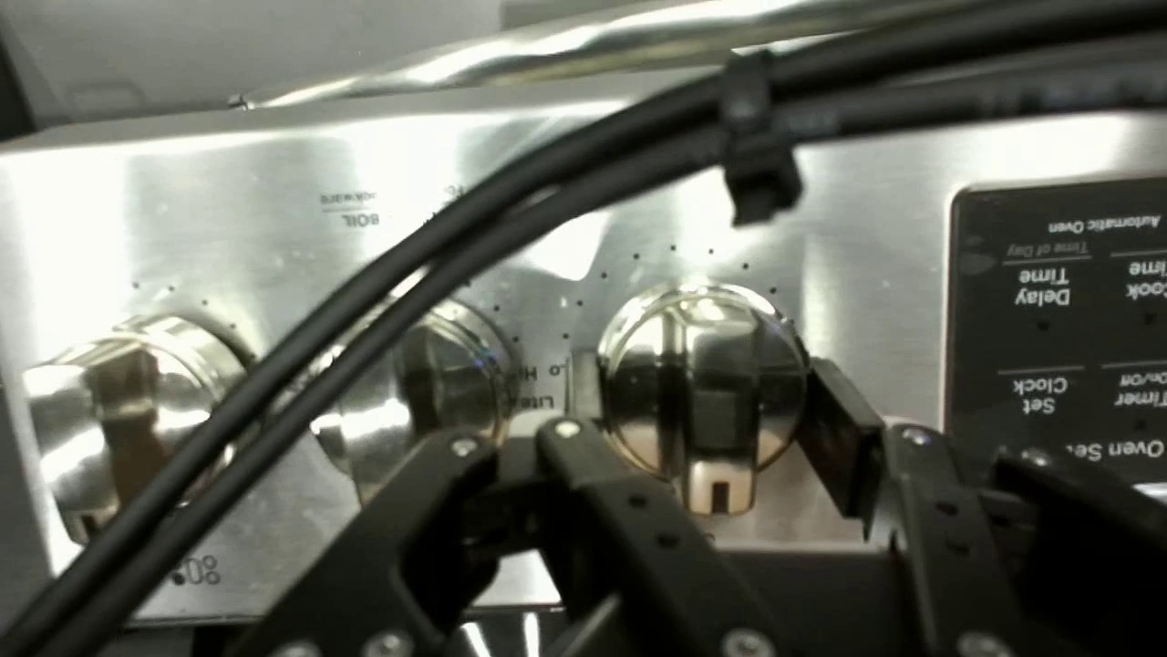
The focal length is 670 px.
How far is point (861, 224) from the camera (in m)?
0.161
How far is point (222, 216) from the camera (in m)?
0.168
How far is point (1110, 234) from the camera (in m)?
0.159
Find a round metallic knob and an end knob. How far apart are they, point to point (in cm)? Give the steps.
Round metallic knob: pixel (720, 391), depth ≈ 14.2 cm
End knob: pixel (129, 419), depth ≈ 15.5 cm
Difference across the image ≈ 13.5 cm
Depth difference = 15.5 - 14.2 = 1.3 cm
Distance = √(difference across the image² + depth difference²) = √(13.5² + 1.3²) = 13.6 cm
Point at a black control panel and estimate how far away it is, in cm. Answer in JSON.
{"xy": [1057, 328], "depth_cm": 16.5}
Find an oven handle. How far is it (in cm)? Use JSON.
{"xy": [546, 55], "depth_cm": 25.3}
